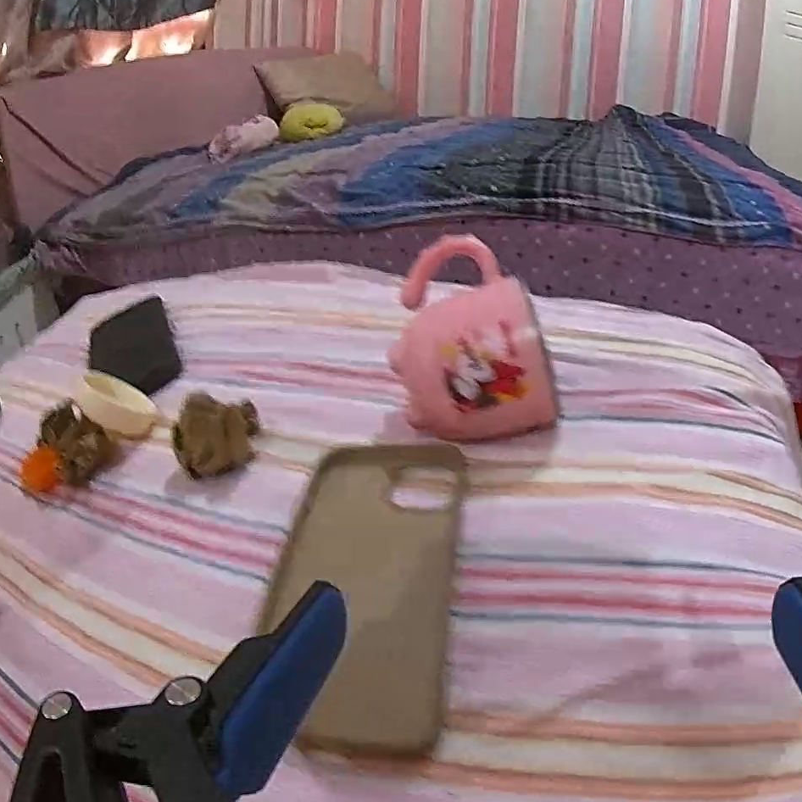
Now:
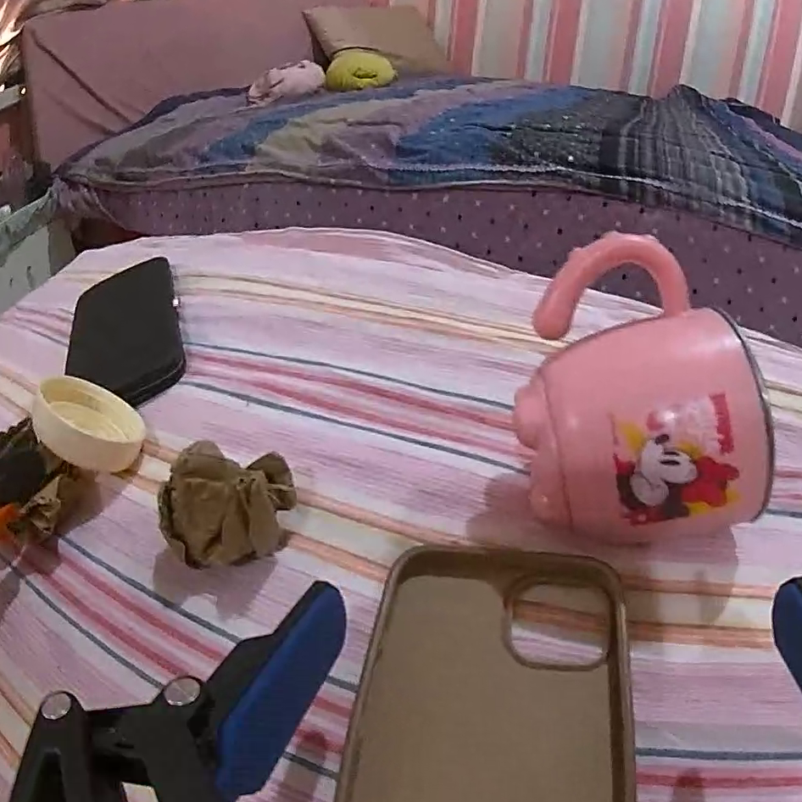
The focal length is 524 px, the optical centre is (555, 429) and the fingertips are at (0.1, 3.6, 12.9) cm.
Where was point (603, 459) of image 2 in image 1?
[435, 371]
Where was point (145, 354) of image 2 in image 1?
[150, 361]
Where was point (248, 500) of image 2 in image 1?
[230, 424]
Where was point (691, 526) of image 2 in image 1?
[510, 416]
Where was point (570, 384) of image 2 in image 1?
[419, 333]
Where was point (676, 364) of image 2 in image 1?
[474, 309]
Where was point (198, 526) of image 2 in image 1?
[197, 442]
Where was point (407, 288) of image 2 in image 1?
[341, 300]
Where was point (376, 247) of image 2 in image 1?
[321, 274]
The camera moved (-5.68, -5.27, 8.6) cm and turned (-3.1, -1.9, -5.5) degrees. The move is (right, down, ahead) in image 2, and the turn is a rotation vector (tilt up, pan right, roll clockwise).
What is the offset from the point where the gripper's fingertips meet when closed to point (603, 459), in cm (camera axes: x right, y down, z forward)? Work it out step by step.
Match in image 1: (435, 371)
Lens distortion: small
Without the rotation = (435, 371) rotated by (3.1, 1.9, 5.5) degrees = (460, 332)
Shift in x = 460 - 603 = -143 px
Pixels from centre = 460 - 555 = -95 px
Depth = (focal length · move right - pixels from centre · move ahead) / shift = (524 · (-5.68) - (-95) · 8.6) / (-143) = (-2976.32 - (-817)) / (-143) = -2159.32 / (-143) = 15.1 cm
Right of the camera = (x - centre x) · depth / focal length = (603 - 555) · 15.1 / 524 = 1.4 cm
Down from the camera = (y - centre y) · depth / focal length = (459 - 429) · 15.1 / 524 = 0.9 cm
Offset = (right, down, depth) - fingertips = (1.4, 0.9, 15.1) - (0.1, 3.6, 12.9) = (1.3, -2.7, 2.2) cm
Between the fingers? no
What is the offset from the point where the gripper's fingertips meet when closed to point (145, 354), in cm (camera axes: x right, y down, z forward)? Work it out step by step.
Match in image 1: (150, 361)
Lens distortion: too large to triangulate
Estimated depth ≈ 21.4 cm
Right of the camera ≈ -22.0 cm
Down from the camera ≈ -4.0 cm
Offset = (right, down, depth) - fingertips = (-22.0, -4.0, 21.4) - (0.1, 3.6, 12.9) = (-22.1, -7.6, 8.5) cm
Between the fingers? no
